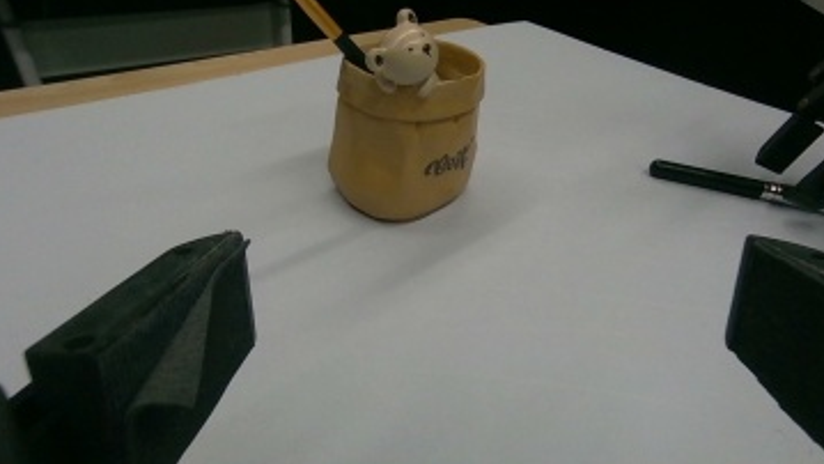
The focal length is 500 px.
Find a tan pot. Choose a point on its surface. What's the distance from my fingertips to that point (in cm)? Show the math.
Where the fingertips would meet: at (484, 260), depth ≈ 11.4 cm
Tan pot: at (405, 141), depth ≈ 24.6 cm
Forward = object depth - fingertip depth = 24.6 - 11.4 = 13.2 cm
Right of the fingertips ≈ -2.8 cm
Down from the fingertips ≈ -5.0 cm
Total distance = √(forward² + right² + down²) = √(13.2² + (-2.8)² + (-5.0)²) = 14.4 cm
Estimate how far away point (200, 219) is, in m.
0.259
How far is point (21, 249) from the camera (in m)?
0.227
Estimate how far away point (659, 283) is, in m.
0.260
